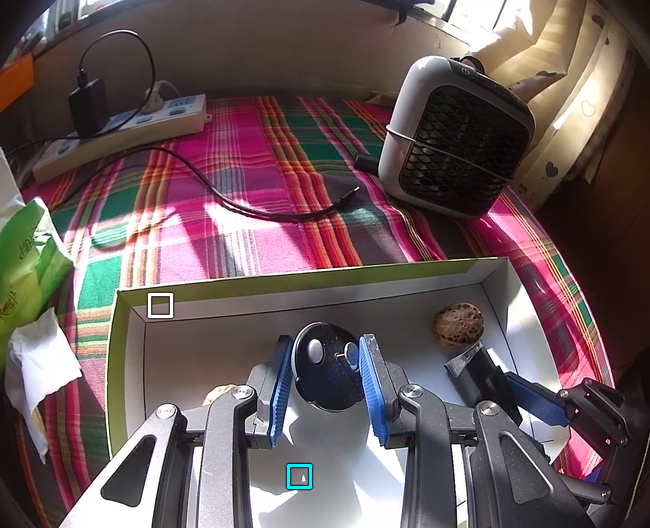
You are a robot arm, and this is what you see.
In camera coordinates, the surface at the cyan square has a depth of 8.9 centimeters.
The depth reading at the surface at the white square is 10.7 centimeters.
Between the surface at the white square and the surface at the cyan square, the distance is 10.6 centimeters.
